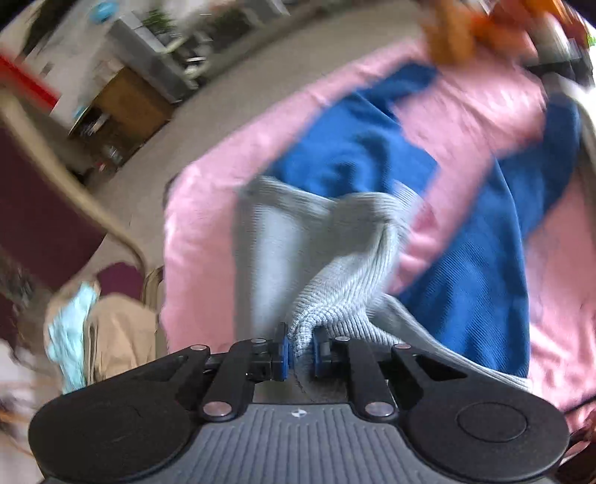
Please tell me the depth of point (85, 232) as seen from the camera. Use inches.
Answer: 15.9 in from the camera.
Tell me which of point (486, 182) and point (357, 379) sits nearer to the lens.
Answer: It's point (357, 379).
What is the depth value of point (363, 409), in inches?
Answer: I'd estimate 2.3 in.
